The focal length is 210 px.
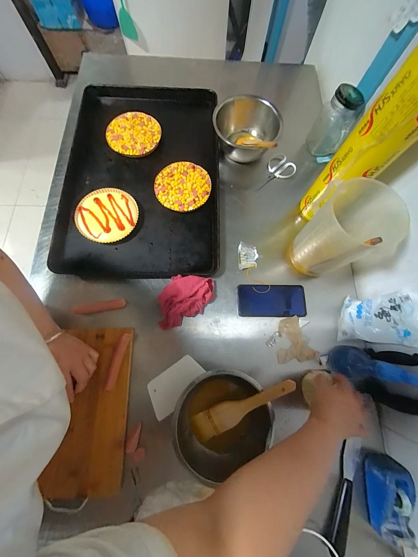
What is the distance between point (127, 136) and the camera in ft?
1.899

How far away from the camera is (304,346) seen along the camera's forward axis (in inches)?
18.59

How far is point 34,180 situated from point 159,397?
1733mm

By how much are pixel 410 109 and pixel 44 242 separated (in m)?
0.735

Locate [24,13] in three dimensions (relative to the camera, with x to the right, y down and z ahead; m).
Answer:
(-1.092, -1.569, 1.245)

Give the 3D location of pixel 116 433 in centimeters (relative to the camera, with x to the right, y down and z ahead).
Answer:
(-17.8, 29.8, 40.3)

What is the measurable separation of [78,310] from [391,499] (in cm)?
71.1

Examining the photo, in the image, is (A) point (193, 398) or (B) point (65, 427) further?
(A) point (193, 398)

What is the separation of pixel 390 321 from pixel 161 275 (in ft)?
1.631

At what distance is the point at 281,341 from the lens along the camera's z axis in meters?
0.489

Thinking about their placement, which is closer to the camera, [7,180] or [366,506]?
[366,506]

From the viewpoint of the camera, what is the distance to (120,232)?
0.516 meters

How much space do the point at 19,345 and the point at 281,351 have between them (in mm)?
463

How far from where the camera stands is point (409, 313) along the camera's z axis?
396mm

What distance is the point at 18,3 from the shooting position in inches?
47.81

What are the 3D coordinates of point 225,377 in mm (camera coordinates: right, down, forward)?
(35, 211, 446)

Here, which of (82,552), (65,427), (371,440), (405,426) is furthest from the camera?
(371,440)

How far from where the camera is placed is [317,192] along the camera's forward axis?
1.634ft

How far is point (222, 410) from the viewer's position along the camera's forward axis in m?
0.412

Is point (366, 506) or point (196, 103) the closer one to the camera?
point (366, 506)

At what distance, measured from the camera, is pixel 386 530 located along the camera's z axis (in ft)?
1.224

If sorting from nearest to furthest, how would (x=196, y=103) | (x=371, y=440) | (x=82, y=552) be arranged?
(x=82, y=552), (x=371, y=440), (x=196, y=103)

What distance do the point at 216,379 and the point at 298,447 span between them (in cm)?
18.5
